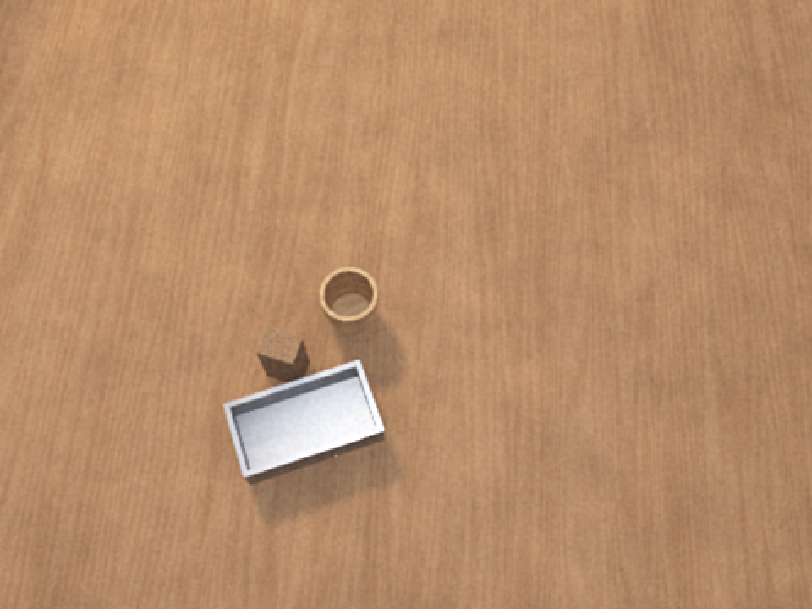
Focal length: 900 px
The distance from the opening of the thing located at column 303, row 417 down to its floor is 31 mm.
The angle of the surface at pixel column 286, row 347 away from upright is 89°.
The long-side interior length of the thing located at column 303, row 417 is 116 mm.
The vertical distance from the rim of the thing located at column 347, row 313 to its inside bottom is 44 mm.
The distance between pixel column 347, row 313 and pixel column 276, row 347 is 97 mm.
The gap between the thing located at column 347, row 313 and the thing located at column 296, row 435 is 32 mm.
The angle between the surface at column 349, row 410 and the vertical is 90°.
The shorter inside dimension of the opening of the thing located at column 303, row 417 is 59 mm.
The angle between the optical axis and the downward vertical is 22°.
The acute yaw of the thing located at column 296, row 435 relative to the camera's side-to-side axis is 19°.
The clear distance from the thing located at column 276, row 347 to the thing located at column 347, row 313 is 34 mm.
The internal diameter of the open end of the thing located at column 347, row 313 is 45 mm.
